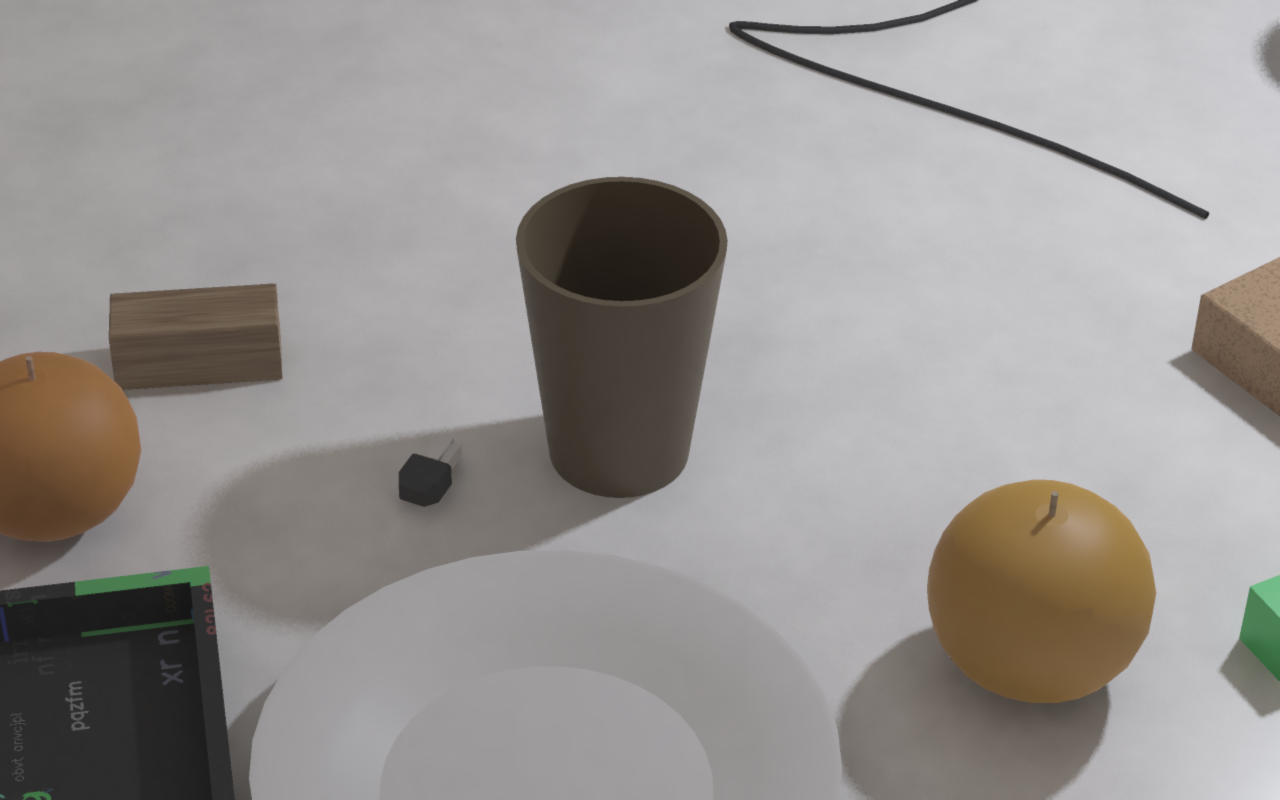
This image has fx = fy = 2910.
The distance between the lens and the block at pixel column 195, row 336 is 118 cm.
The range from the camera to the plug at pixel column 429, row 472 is 115 cm.
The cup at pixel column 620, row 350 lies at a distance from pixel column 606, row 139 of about 27 cm.
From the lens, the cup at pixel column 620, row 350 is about 109 cm away.
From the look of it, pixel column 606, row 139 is 134 cm from the camera.
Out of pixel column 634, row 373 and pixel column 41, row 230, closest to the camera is pixel column 634, row 373.
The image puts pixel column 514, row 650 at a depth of 108 cm.
